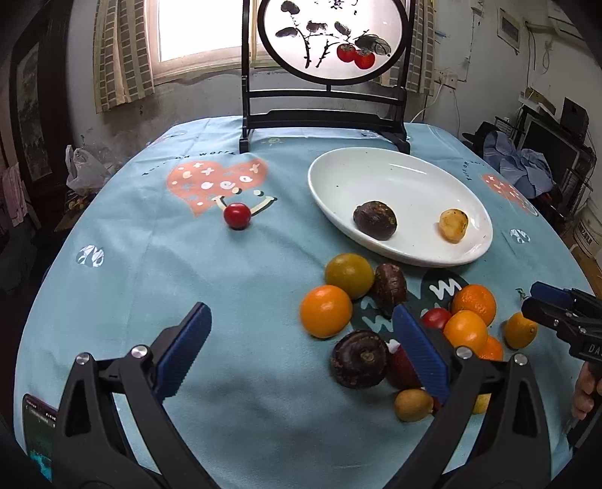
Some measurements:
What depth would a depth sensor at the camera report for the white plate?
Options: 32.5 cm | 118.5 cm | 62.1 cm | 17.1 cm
32.5 cm
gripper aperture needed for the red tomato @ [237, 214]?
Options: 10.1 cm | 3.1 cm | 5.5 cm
3.1 cm
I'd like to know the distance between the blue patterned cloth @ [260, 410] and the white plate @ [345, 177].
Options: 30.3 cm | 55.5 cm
30.3 cm
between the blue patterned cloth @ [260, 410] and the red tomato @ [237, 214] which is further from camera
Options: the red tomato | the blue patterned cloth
the red tomato
